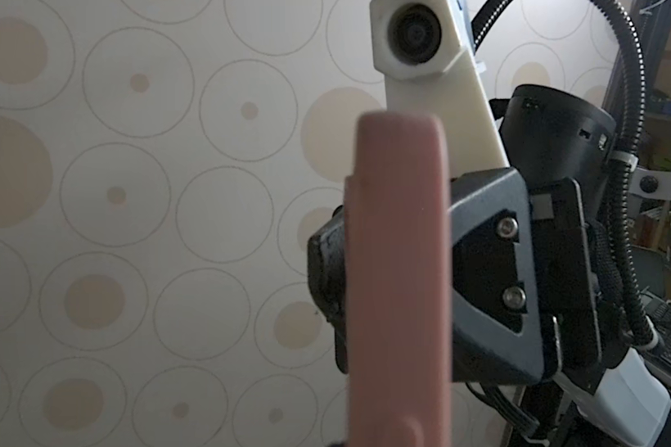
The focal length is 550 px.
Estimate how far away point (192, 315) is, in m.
0.62
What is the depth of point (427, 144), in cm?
6.3
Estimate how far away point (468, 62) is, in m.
0.22
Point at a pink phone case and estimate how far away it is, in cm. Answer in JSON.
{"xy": [398, 185], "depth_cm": 6.1}
